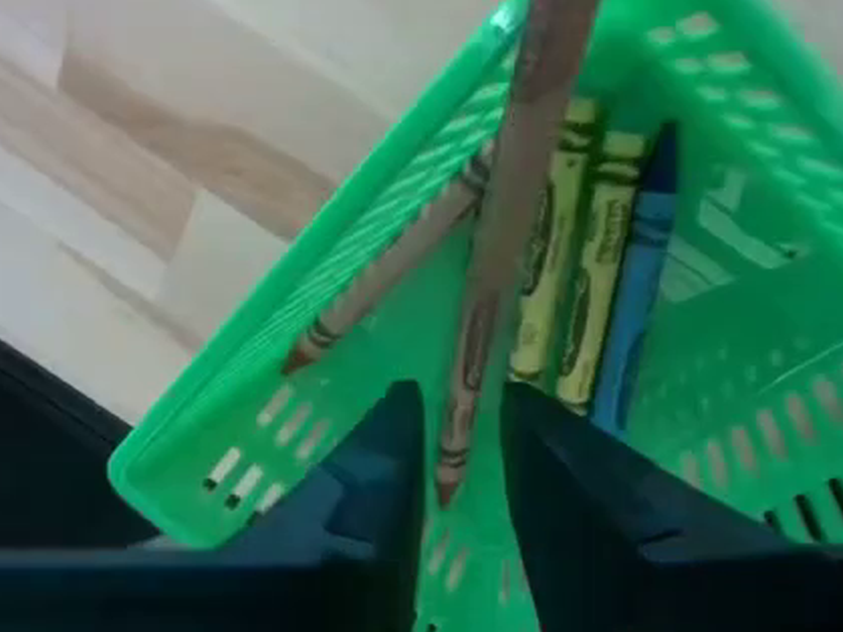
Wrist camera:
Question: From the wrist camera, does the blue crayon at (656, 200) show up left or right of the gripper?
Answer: Right.

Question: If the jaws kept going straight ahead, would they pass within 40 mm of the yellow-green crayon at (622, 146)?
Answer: No.

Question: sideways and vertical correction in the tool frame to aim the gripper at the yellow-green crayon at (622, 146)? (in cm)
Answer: The gripper should go 3.5 cm to the right and 3.9 cm up.

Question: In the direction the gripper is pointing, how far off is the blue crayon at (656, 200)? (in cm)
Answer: 4.6 cm along the approach axis.

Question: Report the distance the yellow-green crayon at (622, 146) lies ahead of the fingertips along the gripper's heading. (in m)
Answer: The yellow-green crayon at (622, 146) is 0.049 m ahead.

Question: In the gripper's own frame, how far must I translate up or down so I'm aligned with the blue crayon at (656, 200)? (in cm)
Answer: In the tool frame, the vertical correction needed to align with the blue crayon at (656, 200) is 2.8 cm up.

